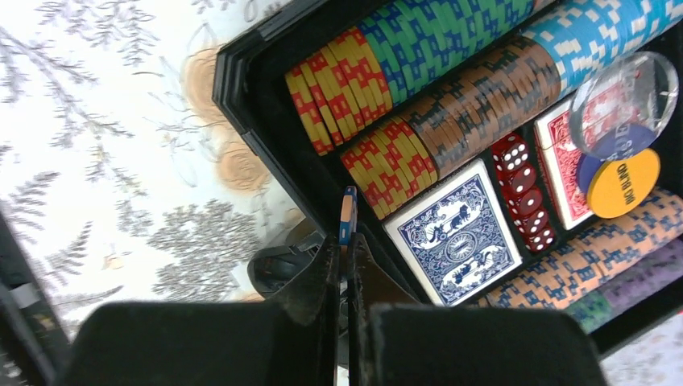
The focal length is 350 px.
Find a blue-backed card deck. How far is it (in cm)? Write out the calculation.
Location: (457, 235)
Edge pixels: (411, 269), (501, 211)
Apparent size = sqrt((501 - 411)**2 + (269 - 211)**2) = 107 px
True size ~ 6.3 cm
Depth = focal length * true size / apparent size = 350 * 6.3 / 107 = 20.6 cm
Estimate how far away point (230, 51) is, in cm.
11.8
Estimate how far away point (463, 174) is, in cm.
18.7
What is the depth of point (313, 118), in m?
0.133
